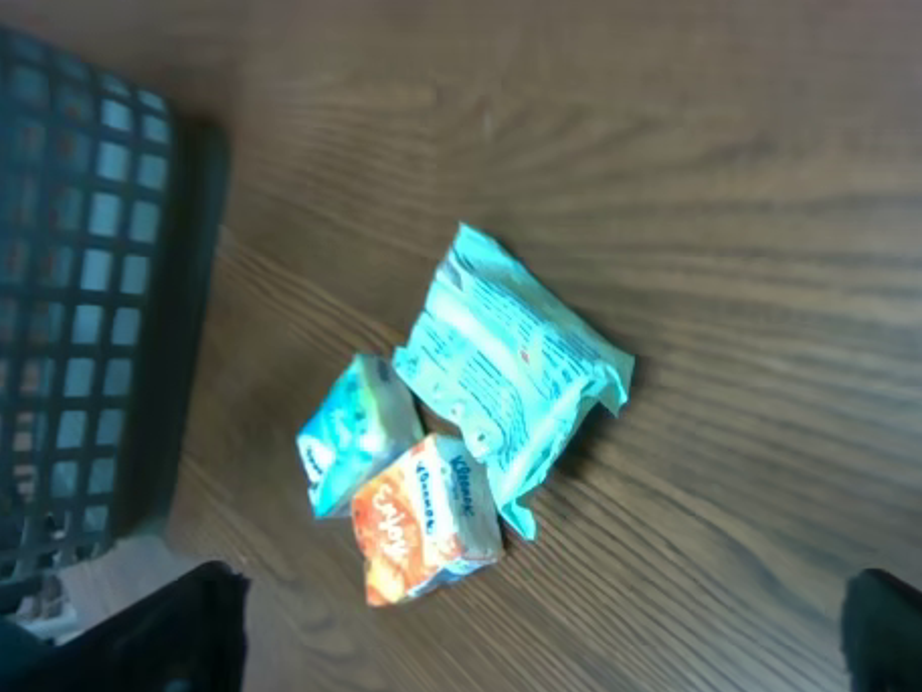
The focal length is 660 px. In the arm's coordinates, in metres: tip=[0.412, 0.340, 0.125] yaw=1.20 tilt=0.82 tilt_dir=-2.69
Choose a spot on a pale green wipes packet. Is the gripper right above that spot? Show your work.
Pale green wipes packet: pixel (506, 361)
Where the gripper would land: (826, 510)
Error right in the picture ≈ -0.107 m
Error up in the picture ≈ 0.048 m
Picture right, in the arm's axes = (cos(yaw), sin(yaw)) = (cos(1.20), sin(1.20)) = (0.362, 0.932)
Picture up, in the arm's axes = (-sin(yaw), cos(yaw)) = (-0.932, 0.362)
Move = error right · picture right + error up · picture up = -0.107 · (0.362, 0.932) + 0.048 · (-0.932, 0.362) = (-0.083, -0.082) m
New position = tip + move = (0.412, 0.340) + (-0.083, -0.082) = (0.329, 0.258) m
Length of the move = √((-0.083)² + (-0.082)²) = 0.117 m
Lined up (within 0.02 m)? 0.117 ≥ 0.02, so no
